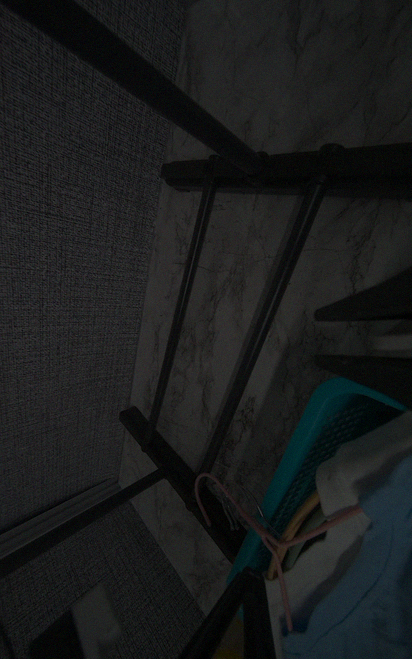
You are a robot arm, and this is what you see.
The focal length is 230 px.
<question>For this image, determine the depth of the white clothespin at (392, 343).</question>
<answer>~2.5 in</answer>
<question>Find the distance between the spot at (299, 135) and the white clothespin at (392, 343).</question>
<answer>~13.3 in</answer>
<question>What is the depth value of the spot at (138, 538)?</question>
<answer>~26.6 in</answer>
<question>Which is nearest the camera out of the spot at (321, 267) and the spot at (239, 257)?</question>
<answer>the spot at (321, 267)</answer>
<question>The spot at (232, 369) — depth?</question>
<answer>~15.8 in</answer>
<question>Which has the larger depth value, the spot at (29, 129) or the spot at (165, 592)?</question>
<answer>the spot at (165, 592)</answer>
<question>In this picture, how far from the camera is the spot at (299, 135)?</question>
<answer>~11.1 in</answer>
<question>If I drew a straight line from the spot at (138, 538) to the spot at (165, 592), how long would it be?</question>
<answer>~5.5 in</answer>
